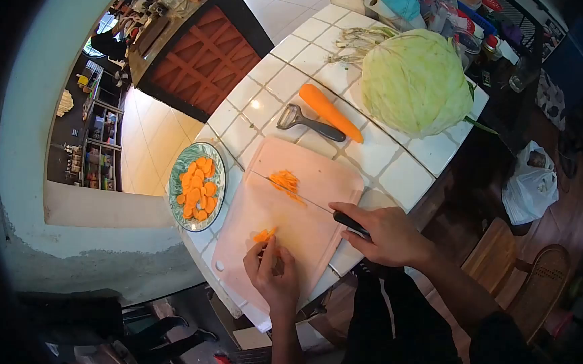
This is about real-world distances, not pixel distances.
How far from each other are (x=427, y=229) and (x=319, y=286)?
1.09m

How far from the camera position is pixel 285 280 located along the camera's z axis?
1.073ft

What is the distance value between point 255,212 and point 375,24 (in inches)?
20.81

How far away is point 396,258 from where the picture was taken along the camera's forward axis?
0.811 ft

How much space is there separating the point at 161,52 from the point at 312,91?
38.77 inches

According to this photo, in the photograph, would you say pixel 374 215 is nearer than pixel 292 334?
Yes

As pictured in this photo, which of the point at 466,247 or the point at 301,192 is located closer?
the point at 301,192

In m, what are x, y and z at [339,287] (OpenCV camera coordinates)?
(0.302, 0.697, 1.209)

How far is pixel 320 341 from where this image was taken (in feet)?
3.88

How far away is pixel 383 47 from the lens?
24.5 cm

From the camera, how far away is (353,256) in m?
0.35

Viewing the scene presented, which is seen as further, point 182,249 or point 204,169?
point 182,249

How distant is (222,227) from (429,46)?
0.52m

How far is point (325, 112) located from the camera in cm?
37.1

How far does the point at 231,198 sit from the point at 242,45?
48.20 inches

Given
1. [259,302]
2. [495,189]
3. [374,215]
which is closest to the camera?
[374,215]

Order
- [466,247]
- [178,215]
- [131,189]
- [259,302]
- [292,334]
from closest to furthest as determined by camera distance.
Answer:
[292,334] < [259,302] < [178,215] < [466,247] < [131,189]

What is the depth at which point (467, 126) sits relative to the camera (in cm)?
28.5

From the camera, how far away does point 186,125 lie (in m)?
1.95

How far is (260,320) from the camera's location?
0.39 m

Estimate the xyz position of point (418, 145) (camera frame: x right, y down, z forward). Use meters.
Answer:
(0.230, -0.066, 0.321)

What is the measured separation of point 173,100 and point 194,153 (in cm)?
86.4

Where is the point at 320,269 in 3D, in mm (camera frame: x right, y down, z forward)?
(50, 162, 355)
